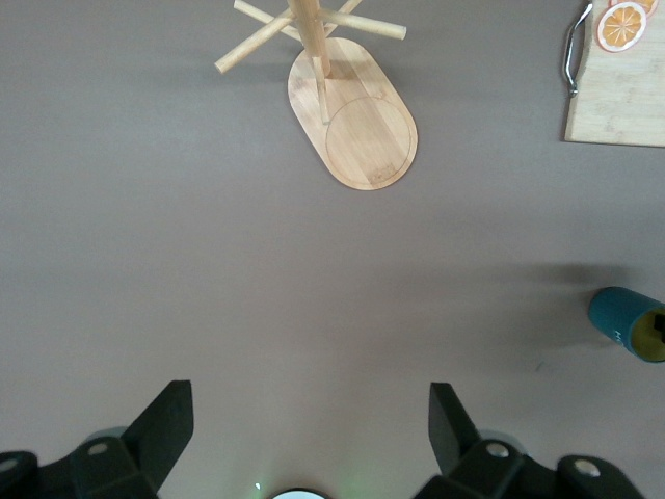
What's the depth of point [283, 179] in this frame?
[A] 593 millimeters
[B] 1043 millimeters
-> [A] 593 millimeters
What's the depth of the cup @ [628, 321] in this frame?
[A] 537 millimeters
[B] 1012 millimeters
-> [A] 537 millimeters
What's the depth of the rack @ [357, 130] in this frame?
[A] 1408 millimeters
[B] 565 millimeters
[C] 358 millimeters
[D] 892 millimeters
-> [B] 565 millimeters
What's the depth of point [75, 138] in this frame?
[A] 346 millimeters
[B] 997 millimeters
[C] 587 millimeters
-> [C] 587 millimeters
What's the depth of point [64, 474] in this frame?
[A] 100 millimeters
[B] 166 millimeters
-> [A] 100 millimeters
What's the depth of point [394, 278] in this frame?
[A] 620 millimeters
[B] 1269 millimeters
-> [A] 620 millimeters
